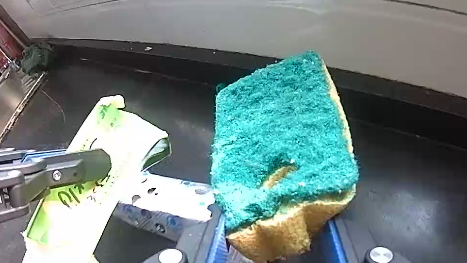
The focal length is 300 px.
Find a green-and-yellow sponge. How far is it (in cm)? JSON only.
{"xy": [283, 161], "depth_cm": 10.3}
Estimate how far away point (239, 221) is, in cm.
9.3
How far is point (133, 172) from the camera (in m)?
0.15
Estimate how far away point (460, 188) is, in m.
0.20
